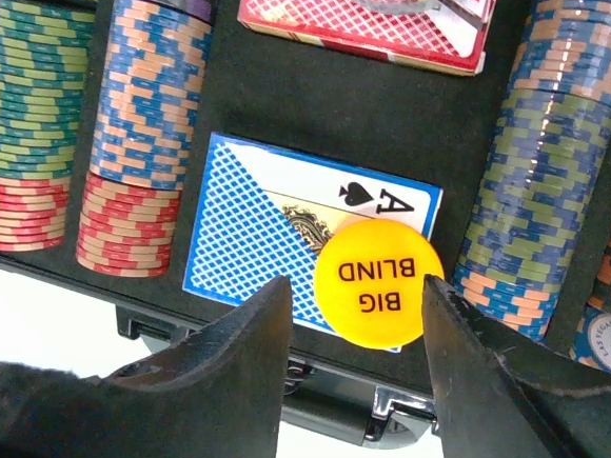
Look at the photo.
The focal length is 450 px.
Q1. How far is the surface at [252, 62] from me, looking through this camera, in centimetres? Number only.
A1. 17.8

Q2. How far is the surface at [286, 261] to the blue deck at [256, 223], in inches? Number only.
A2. 0.7

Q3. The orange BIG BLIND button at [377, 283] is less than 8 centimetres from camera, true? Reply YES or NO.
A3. NO.

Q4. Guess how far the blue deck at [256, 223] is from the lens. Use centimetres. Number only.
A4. 17.7

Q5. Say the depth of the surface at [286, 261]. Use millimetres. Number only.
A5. 176

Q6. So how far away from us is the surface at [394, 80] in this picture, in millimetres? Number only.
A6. 166

